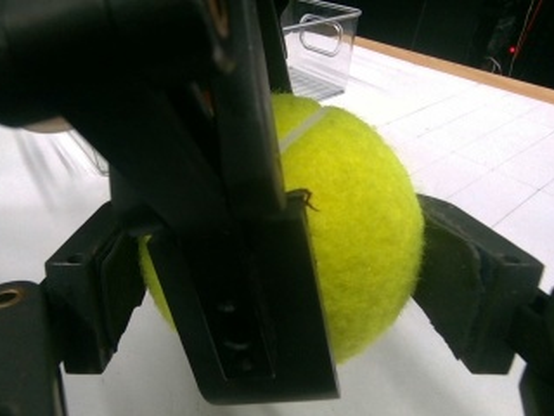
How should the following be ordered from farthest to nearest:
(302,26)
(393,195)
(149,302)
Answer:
(302,26), (149,302), (393,195)

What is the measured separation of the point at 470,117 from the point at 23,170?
1.180ft

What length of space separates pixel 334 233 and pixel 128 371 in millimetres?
124

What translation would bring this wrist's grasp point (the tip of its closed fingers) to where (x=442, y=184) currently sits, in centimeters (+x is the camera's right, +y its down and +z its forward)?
(10.9, -2.2, 14.3)

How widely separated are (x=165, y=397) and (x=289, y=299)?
0.380 ft

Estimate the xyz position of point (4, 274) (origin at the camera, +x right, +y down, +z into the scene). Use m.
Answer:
(-0.138, 0.034, 0.178)

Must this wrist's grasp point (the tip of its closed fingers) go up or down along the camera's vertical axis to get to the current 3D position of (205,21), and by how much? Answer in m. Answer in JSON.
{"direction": "up", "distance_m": 0.021}

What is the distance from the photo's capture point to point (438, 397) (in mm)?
145

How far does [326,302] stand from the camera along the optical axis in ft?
0.211

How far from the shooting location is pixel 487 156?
0.937 ft

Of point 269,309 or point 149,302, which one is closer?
point 269,309

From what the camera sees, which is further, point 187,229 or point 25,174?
point 25,174

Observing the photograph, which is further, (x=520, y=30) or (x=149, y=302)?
(x=520, y=30)

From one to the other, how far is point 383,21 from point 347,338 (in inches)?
52.35

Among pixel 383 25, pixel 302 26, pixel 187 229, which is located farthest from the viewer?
pixel 383 25

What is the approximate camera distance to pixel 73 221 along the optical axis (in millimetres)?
211

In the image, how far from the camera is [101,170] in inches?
9.92

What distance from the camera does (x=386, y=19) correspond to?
1.210 m

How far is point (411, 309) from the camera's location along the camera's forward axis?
0.578ft

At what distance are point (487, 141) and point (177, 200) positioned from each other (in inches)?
12.58

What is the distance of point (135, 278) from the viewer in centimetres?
8.9

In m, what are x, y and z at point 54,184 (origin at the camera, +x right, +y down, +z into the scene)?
(-0.149, -0.016, 0.239)

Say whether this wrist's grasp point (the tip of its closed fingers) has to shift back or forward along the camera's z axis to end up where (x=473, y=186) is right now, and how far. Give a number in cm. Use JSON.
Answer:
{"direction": "forward", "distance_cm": 14.3}

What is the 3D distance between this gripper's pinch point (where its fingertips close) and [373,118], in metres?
0.247

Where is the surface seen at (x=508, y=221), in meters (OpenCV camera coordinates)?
(0.133, 0.008, 0.229)

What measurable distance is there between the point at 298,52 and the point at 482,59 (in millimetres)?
1624

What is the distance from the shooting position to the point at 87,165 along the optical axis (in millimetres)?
259
